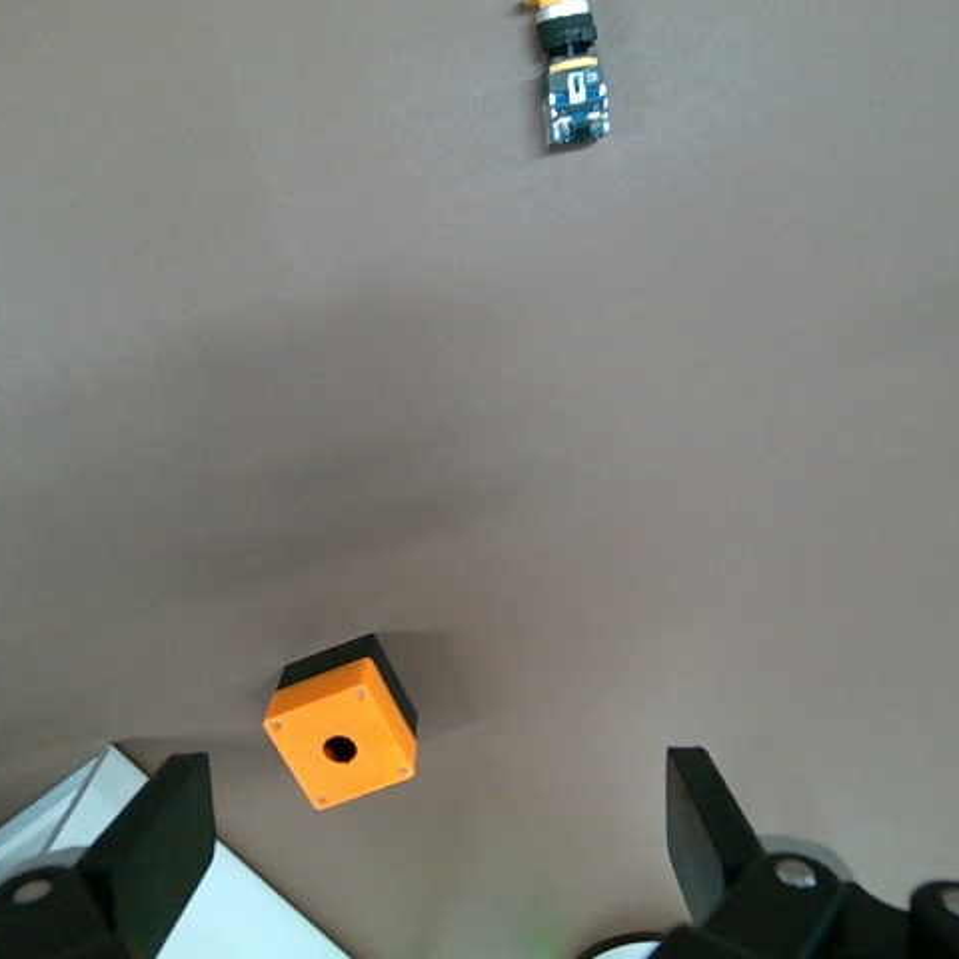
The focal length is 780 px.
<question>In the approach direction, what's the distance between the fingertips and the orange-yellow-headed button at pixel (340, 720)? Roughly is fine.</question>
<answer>12 in</answer>
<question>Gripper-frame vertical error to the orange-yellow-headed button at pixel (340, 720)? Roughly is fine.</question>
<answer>5 in down</answer>
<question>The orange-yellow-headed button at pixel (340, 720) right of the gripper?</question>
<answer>no</answer>
